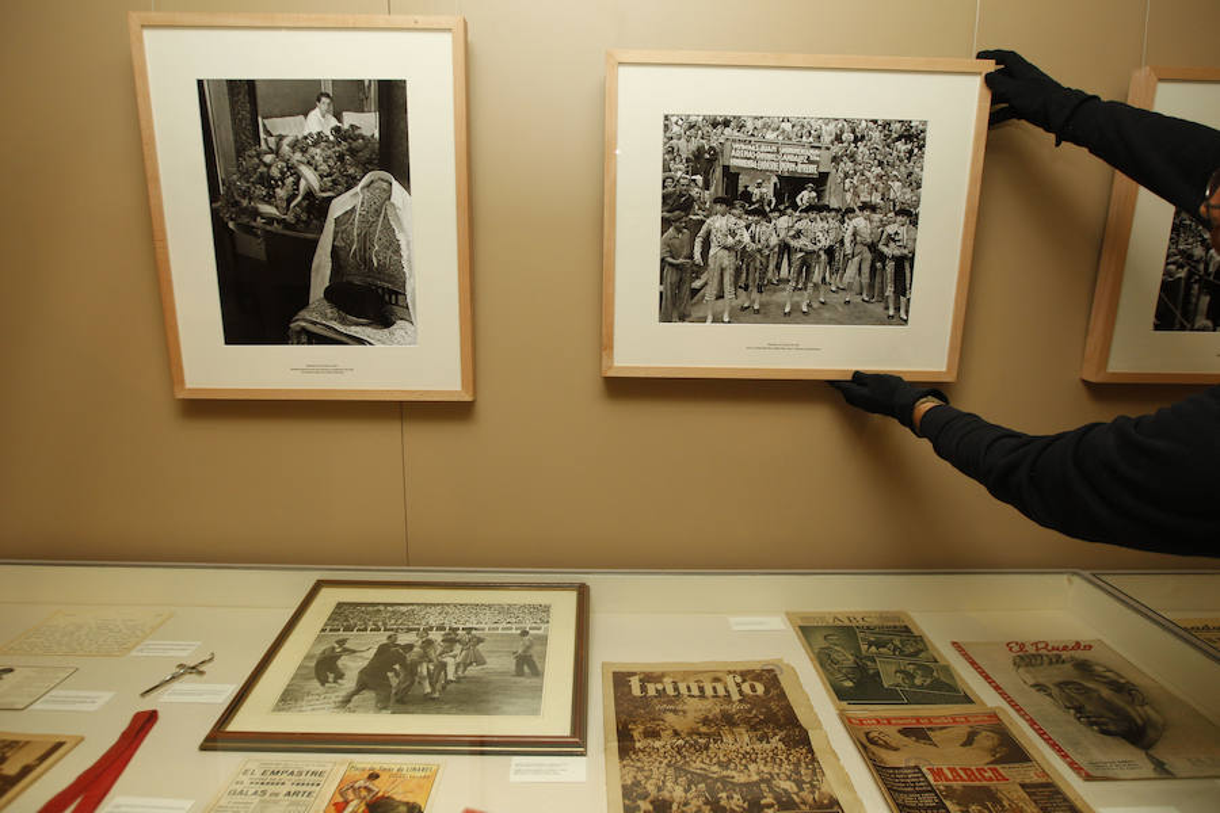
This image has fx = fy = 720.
Prompt: Please work out how wide the white photo mat at (812, 102) is. Use cm.
Response: 59.5

Prompt: Guess the length of the small white placard at (72, 701). Use cm.
Response: 12.0

Prompt: Whats the length of the magazine cover at (877, 660)
Use cm.
Response: 32.6

Prompt: From this photo, how wide is the framed bullring photograph at (789, 214) in cm?
Response: 59.5

Prompt: So how far away from us is the framed bullring photograph at (789, 214) in this picture in cm?
Response: 114.4

